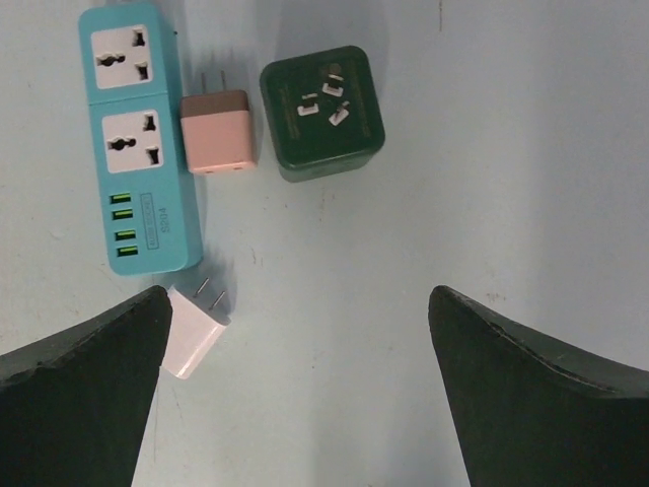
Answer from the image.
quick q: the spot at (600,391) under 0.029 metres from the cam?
nope
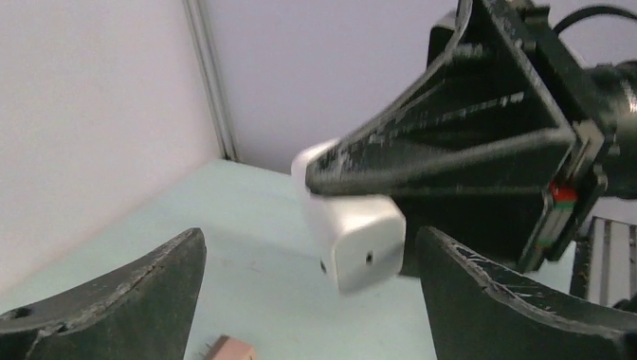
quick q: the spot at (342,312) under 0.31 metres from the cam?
nope
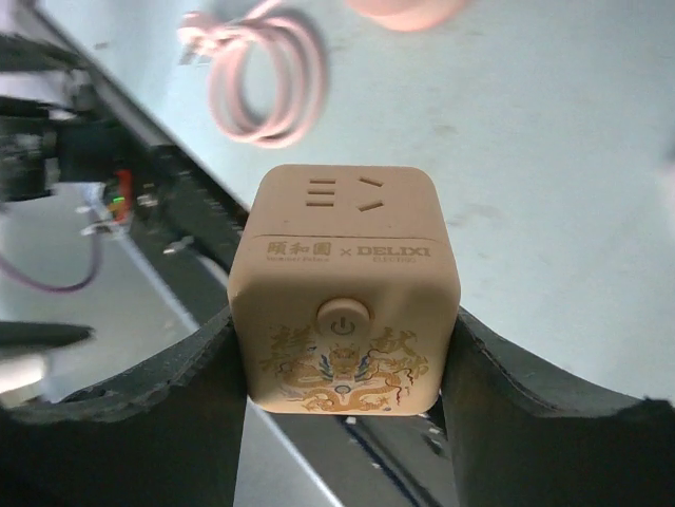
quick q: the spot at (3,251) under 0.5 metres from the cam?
nope
